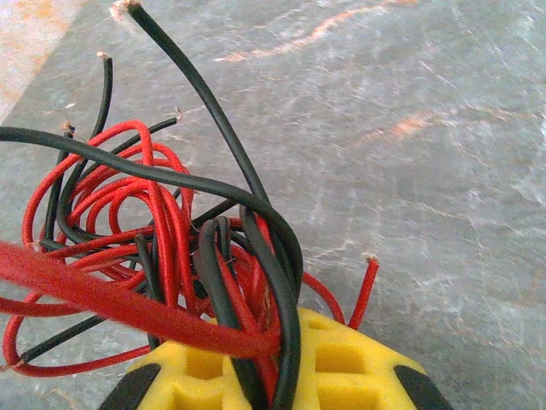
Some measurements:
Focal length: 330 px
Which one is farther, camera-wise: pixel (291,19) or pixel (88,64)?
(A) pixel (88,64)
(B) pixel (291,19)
A
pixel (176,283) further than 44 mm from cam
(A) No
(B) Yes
B
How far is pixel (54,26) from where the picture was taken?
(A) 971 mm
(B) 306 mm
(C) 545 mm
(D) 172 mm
C
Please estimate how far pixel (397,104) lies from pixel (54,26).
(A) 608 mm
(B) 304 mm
A
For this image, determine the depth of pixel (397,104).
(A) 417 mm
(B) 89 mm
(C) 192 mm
C
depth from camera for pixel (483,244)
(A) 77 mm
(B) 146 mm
B
